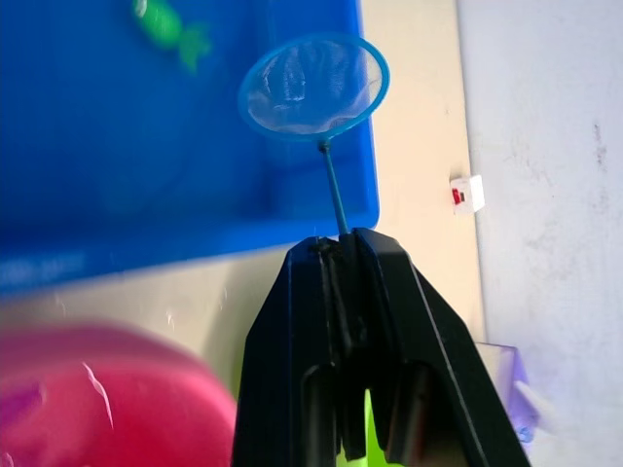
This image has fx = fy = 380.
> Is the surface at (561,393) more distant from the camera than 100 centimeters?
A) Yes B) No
B
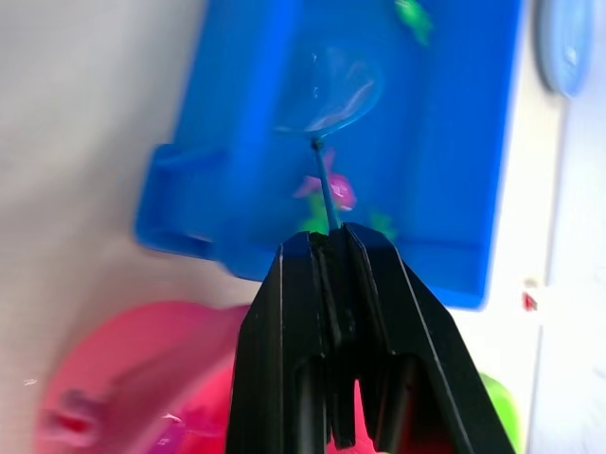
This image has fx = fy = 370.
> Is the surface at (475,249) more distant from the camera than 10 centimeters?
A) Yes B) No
A
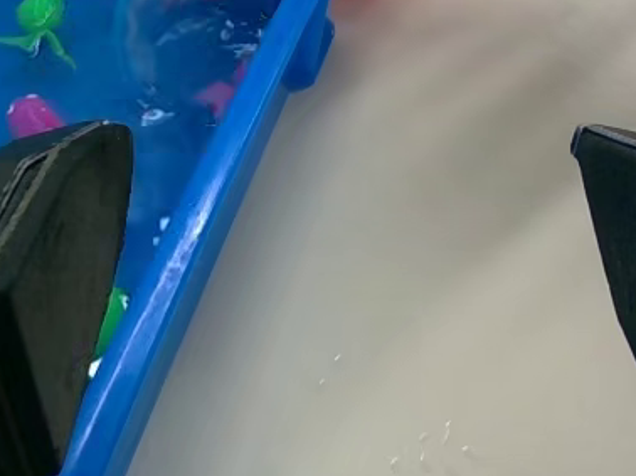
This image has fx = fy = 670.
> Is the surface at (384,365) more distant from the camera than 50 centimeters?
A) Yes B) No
B
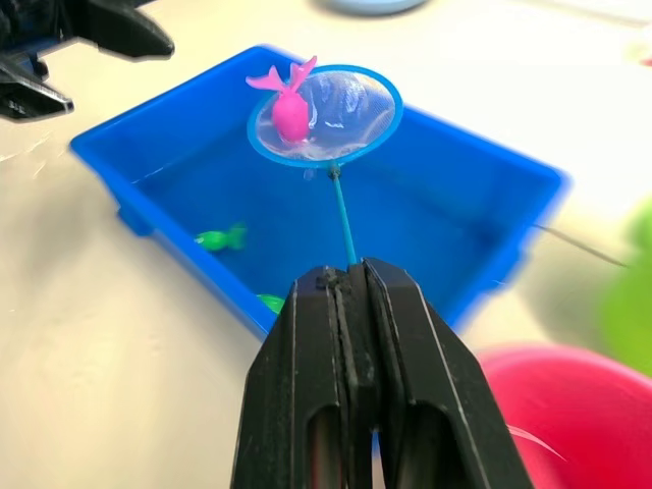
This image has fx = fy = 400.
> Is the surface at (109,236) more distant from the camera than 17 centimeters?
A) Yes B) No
A
